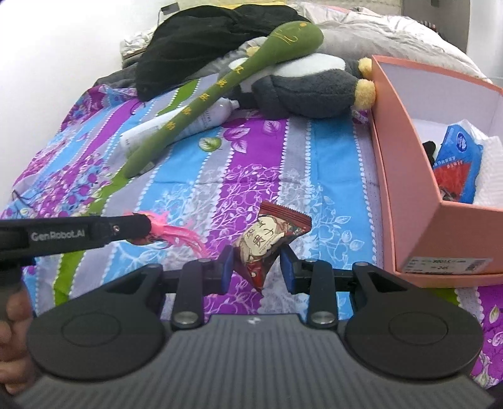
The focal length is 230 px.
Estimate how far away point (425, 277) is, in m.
0.155
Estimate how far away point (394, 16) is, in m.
0.793
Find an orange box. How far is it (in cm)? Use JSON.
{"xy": [451, 242], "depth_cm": 11.8}
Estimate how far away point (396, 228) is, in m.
0.185
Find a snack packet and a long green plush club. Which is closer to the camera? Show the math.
Snack packet: at (278, 225), depth ≈ 14.3 cm
Long green plush club: at (295, 39), depth ≈ 33.7 cm
Compare the depths: 14.3 < 33.7
Answer: snack packet
